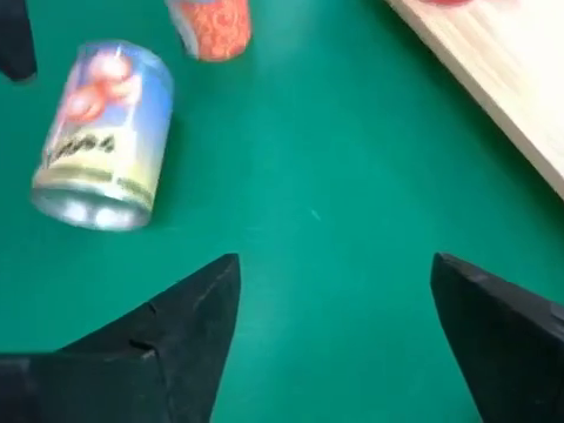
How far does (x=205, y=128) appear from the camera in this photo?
299 millimetres

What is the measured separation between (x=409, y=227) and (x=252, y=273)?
0.368 ft

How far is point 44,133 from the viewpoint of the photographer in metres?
0.302

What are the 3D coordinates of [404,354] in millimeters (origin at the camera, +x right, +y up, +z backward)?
(76, -88, -231)

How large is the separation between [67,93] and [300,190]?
15.6 cm

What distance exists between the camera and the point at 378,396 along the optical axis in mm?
224

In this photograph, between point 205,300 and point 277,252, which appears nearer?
point 205,300

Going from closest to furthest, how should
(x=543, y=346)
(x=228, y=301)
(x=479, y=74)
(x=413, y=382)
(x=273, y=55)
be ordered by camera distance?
(x=543, y=346)
(x=228, y=301)
(x=413, y=382)
(x=479, y=74)
(x=273, y=55)

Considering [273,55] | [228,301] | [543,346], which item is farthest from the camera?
[273,55]

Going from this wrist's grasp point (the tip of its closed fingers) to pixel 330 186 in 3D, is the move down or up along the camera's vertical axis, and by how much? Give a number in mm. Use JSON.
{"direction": "up", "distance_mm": 36}

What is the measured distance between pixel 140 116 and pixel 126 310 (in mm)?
122

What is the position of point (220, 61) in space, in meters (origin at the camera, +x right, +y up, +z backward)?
(-0.051, 0.125, -0.323)

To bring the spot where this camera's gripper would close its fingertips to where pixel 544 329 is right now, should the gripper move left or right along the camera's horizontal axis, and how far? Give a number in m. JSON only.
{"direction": "right", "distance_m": 0.026}

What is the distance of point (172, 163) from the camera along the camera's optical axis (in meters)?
0.288

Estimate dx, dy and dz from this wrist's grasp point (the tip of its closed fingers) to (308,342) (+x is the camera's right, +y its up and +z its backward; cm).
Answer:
(-0.1, -6.3, -12.9)

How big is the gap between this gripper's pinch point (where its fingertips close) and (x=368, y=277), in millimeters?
149

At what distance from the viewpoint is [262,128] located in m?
0.297

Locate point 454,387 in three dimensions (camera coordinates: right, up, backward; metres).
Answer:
(0.104, -0.106, -0.223)

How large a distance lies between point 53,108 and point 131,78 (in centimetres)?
11.5

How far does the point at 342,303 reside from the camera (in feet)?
0.803

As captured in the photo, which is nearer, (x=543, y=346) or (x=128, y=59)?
(x=543, y=346)

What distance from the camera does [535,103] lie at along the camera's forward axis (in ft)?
0.803

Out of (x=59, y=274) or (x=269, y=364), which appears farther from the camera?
(x=59, y=274)

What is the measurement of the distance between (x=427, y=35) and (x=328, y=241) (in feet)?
0.560

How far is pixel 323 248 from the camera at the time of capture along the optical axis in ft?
0.850

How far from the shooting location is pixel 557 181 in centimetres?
22.8

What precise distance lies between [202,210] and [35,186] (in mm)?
97
